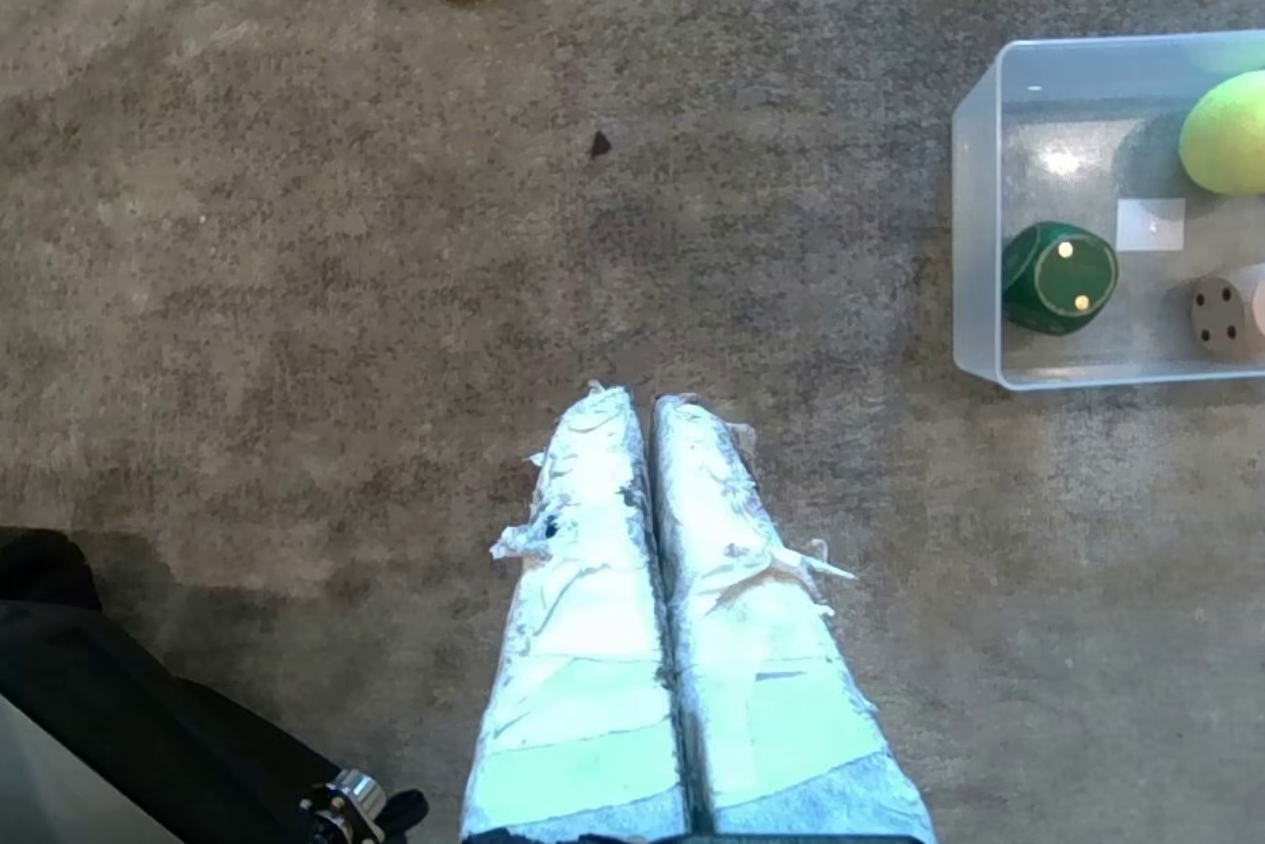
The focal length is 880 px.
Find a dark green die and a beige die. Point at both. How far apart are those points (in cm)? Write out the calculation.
Dark green die: at (1059, 277), depth ≈ 47.6 cm
Beige die: at (1264, 306), depth ≈ 48.0 cm
Difference across the image ≈ 11.7 cm
Depth difference = 48.0 − 47.6 = 0.4 cm
Distance = √(difference across the image² + depth difference²) = √(11.7² + 0.4²) = 11.7 cm
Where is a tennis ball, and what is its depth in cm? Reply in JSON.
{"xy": [1250, 132], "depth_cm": 46.9}
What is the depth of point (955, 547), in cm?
54.8
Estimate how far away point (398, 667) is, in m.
0.56
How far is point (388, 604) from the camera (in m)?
0.56
